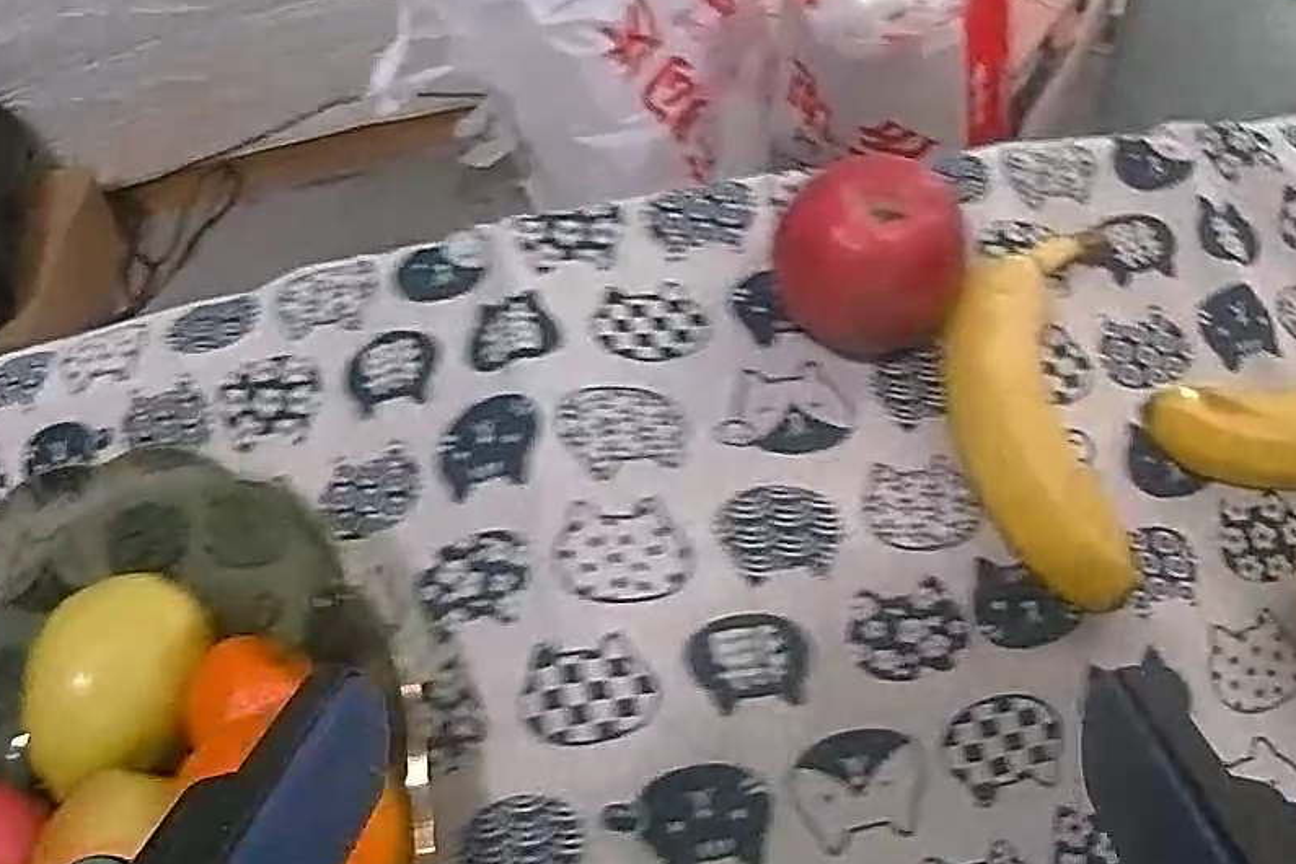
Q1. The red apple at (868,276) doesn't move. Which way, right or left, does the yellow-green apple at (113,669) need to travel in the image to reach it? Format: JSON
A1. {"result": "right"}

Q2. Seen from the wrist camera, is moving the red apple at (868,276) toward the grey bin at (1241,18) a move to the right or to the left? Format: JSON
A2. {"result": "right"}

Q3. Where the long banana at (1021,437) currently is, that's where the grey bin at (1241,18) should go; what's the move in the camera's left/right, up/down and forward/back directions? (in m) Use signs: + is right and up and forward. Format: JSON
A3. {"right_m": -0.340, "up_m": -0.339, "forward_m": -0.406}

Q4. To reach the red apple at (868,276) in this image, which way should the short banana at (1290,424) go vertically? Format: JSON
A4. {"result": "up"}

Q5. Which direction, right or left, gets the red apple at (868,276) over to the short banana at (1290,424)? Format: JSON
A5. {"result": "right"}

Q6. What is the depth of the yellow-green apple at (113,669) relative to the grey bin at (1241,18), as seen from the camera: farther or closer? Format: JSON
A6. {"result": "closer"}

Q7. The red apple at (868,276) is fixed in place. Closer to the camera or farther from it: which way does the grey bin at (1241,18) have to go to reach it? Format: JSON
A7. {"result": "closer"}

Q8. width of the red apple at (868,276) less than 0.03 m? Format: JSON
A8. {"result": false}

